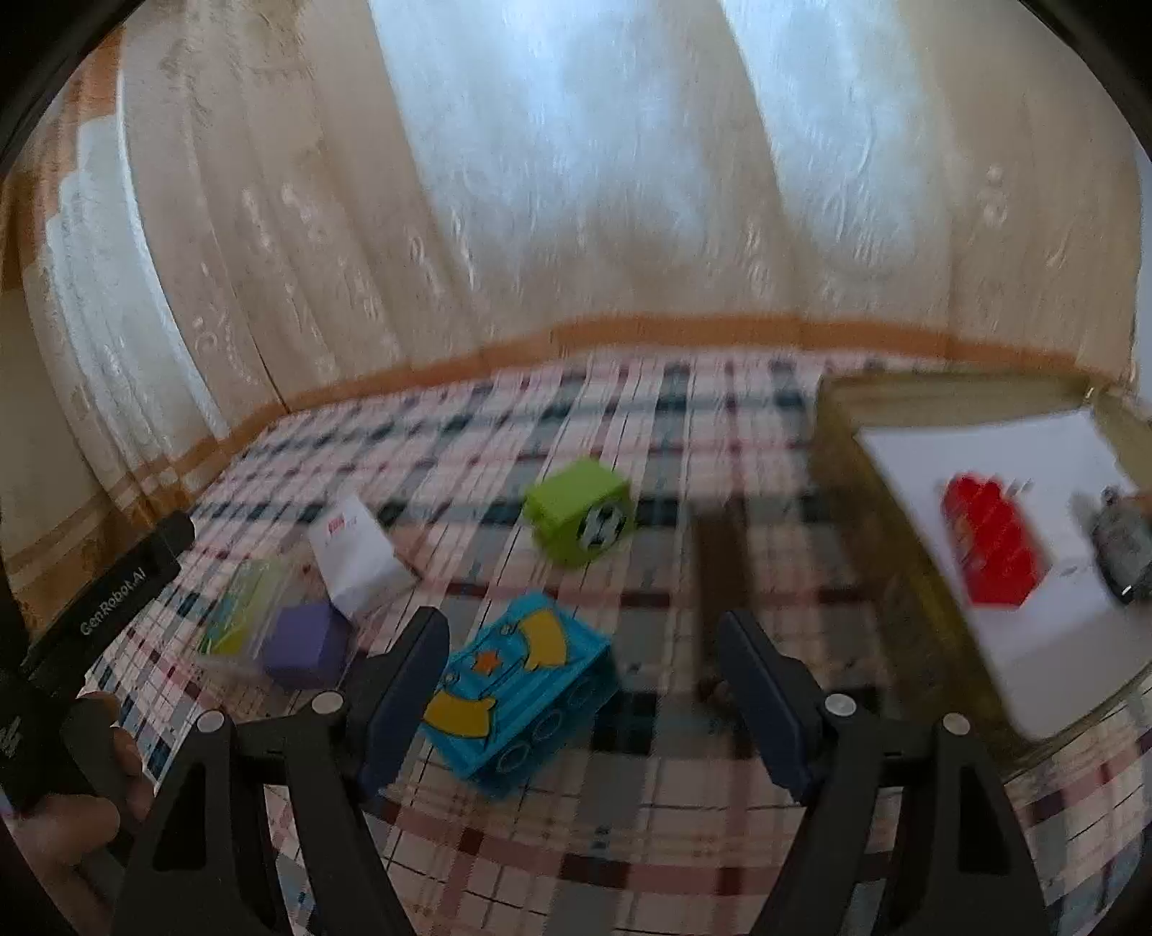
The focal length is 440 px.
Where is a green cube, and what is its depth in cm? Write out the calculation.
Pixel: (579, 519)
Edges: (556, 471), (606, 550)
Size in pixels = sqrt((606 - 556)^2 + (550 - 471)^2) = 93 px
Real size: about 4.3 cm
Depth = focal length * real size / size in pixels = 440 * 4.3 / 93 = 20.3 cm
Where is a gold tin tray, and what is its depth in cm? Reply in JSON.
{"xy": [929, 562], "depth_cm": 10.3}
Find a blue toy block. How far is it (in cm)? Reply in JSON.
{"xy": [521, 691], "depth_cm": 12.4}
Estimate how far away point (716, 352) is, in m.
0.342
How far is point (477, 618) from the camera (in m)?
0.189
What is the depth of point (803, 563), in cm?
17.5
